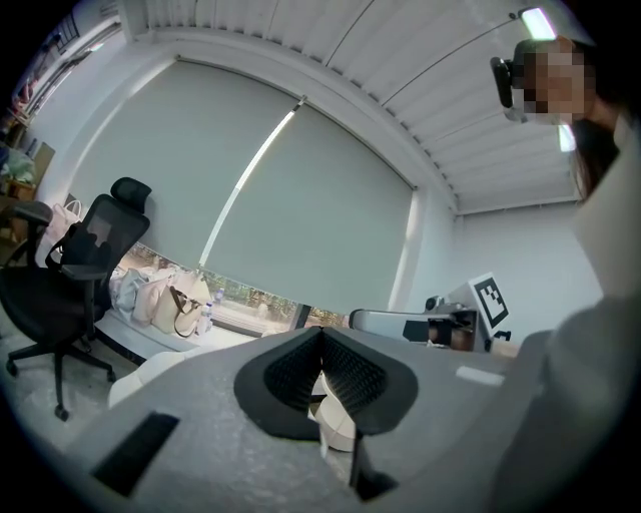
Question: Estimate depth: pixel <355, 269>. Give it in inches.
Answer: approx. 53 in

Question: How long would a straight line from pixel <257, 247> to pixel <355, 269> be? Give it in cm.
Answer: approx. 83 cm

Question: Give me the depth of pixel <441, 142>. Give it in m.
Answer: approx. 1.27 m

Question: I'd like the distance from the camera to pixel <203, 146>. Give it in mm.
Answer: approx. 844 mm

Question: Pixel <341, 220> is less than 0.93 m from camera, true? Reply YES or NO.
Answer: NO

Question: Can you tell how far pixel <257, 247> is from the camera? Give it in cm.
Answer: approx. 101 cm

